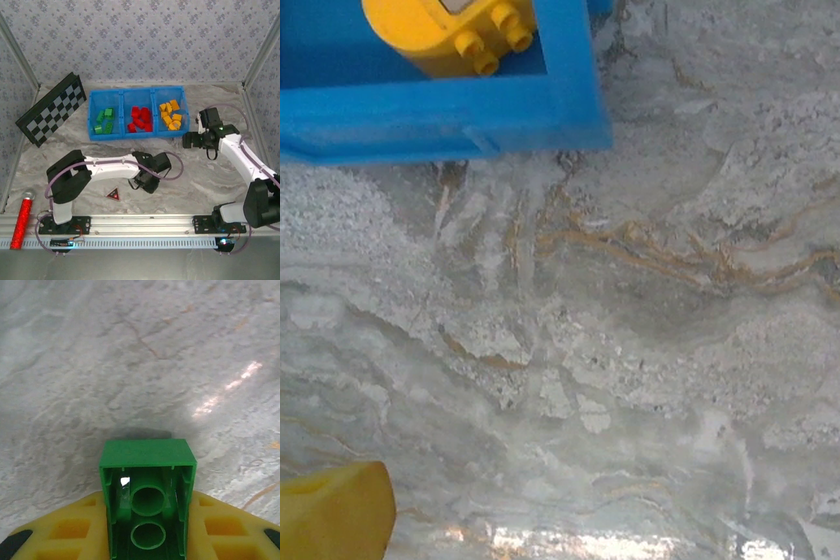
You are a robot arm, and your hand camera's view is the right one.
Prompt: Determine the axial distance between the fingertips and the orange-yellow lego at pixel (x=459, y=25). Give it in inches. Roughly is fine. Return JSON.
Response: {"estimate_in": 5}

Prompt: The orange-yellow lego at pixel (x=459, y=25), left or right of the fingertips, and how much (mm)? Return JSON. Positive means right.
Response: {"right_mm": -55}

